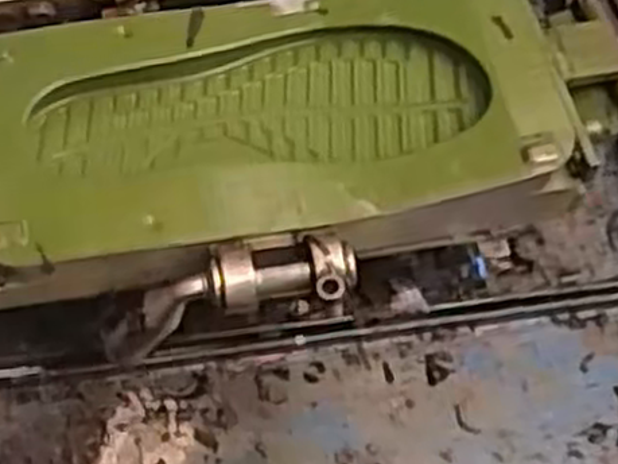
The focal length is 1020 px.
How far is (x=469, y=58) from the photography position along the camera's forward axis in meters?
0.652

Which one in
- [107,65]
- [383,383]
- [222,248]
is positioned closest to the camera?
[222,248]

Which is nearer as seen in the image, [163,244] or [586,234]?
[163,244]

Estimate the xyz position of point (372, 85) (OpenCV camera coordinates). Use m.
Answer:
(0.041, -0.094, 0.665)

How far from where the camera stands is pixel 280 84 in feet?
2.201

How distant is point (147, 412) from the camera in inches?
27.57

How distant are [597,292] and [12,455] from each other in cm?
42.2

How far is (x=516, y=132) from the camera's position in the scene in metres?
0.602

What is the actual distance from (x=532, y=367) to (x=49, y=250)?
350 millimetres

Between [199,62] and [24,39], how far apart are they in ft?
0.380

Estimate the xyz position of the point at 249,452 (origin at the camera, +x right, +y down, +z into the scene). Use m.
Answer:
(-0.040, 0.145, 0.691)

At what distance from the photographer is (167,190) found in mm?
608

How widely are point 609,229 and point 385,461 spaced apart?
0.817ft

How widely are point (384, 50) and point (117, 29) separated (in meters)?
0.175

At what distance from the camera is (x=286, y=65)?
0.673 m

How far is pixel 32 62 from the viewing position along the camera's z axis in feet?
2.096

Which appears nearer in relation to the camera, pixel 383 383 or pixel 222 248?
pixel 222 248

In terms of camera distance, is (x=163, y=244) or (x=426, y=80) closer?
(x=163, y=244)

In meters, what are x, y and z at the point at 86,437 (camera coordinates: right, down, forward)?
(-0.150, 0.138, 0.689)

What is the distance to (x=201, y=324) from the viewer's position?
2.346 feet

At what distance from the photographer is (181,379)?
0.709 meters

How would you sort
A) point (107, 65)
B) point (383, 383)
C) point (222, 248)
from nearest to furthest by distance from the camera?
1. point (222, 248)
2. point (107, 65)
3. point (383, 383)

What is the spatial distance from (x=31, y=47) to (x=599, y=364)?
0.440 m
